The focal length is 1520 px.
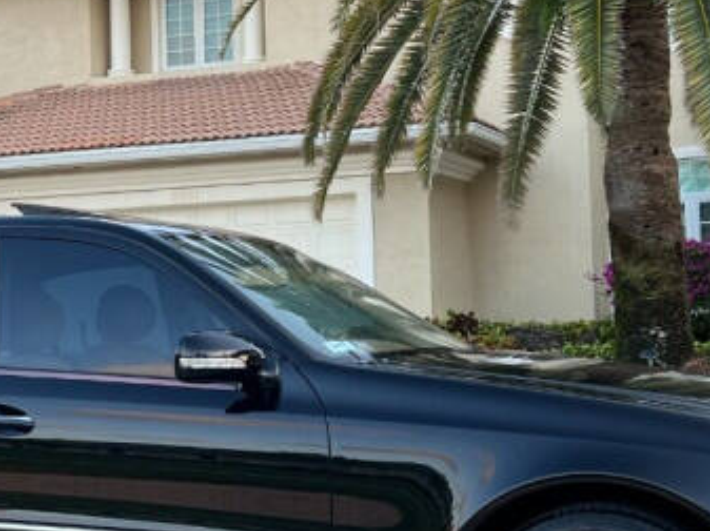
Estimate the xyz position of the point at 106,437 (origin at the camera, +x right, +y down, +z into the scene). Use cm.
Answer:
(-76, 53, 463)

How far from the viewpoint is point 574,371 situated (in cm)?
478

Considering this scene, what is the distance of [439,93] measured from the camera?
9.24 metres

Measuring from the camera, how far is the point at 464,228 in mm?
17920

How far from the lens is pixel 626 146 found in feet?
31.5

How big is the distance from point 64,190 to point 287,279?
1294 cm

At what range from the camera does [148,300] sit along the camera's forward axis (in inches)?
191

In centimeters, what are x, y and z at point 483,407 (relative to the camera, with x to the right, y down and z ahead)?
(36, 40, 438)

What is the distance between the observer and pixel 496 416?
434cm

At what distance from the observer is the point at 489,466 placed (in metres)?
4.28

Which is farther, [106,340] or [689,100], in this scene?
[689,100]

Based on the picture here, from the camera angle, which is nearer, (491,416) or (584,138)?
(491,416)

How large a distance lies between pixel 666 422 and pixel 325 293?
58.4 inches

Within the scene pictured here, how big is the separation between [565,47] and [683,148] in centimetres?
805

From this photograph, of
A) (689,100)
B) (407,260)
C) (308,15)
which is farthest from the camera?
(308,15)

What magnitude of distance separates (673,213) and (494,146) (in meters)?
8.15

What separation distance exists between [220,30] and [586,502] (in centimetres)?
1665

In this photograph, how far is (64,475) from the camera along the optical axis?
4669mm

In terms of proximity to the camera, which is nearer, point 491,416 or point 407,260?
point 491,416

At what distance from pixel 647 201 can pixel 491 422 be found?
5475 millimetres

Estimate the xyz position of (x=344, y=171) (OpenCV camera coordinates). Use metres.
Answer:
(-0.12, -1.01, 16.30)

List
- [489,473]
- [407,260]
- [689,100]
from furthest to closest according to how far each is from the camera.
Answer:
1. [407,260]
2. [689,100]
3. [489,473]

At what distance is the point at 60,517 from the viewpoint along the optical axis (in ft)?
15.3
